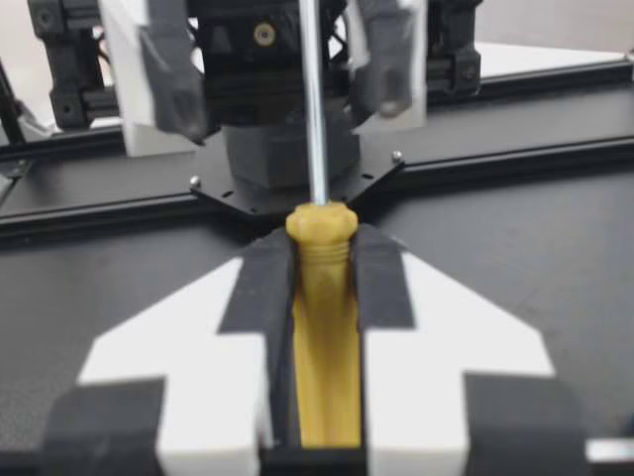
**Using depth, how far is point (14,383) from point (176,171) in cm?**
29.7 cm

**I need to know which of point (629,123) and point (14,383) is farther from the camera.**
Point (629,123)

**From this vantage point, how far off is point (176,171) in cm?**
66.5 cm

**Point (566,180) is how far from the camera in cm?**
58.1 cm

